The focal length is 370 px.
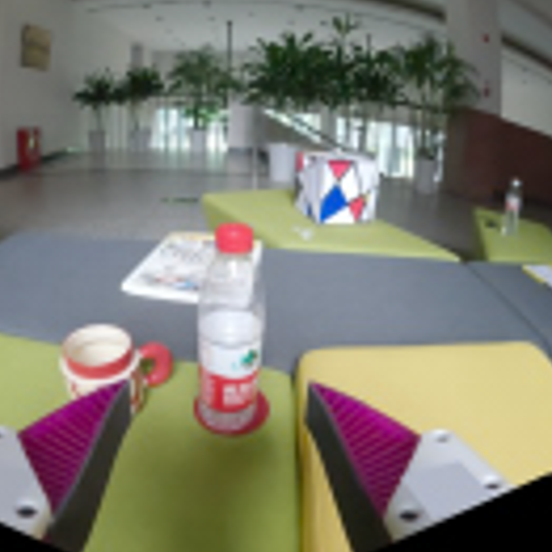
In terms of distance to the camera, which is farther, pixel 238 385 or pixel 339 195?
pixel 339 195

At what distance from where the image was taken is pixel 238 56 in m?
6.45

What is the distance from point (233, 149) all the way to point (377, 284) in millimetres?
5558

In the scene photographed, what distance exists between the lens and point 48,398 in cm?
38.5

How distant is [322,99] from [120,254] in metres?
3.48

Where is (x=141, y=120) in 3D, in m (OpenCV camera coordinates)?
(-2.301, -2.724, 5.726)

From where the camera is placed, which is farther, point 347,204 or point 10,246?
point 347,204

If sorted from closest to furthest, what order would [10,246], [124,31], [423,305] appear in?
[423,305] → [10,246] → [124,31]

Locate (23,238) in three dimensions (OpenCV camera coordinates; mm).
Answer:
(-707, -97, 860)

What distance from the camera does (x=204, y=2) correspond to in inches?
197.93

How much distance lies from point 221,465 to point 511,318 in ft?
2.27

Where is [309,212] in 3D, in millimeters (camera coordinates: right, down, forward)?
(115, -208, 1218)

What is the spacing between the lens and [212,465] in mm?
347

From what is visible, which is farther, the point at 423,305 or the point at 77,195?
the point at 77,195

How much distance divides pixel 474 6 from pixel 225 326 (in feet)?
17.48

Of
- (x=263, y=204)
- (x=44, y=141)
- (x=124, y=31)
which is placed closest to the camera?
(x=263, y=204)

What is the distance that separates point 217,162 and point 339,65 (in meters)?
2.32

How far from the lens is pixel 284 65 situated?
10.904 ft

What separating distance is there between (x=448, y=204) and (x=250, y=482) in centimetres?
430.2

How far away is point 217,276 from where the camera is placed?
319 millimetres

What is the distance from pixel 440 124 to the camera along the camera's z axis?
437.1 centimetres

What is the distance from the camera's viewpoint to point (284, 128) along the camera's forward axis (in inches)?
223.86

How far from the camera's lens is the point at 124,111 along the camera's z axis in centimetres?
570.3
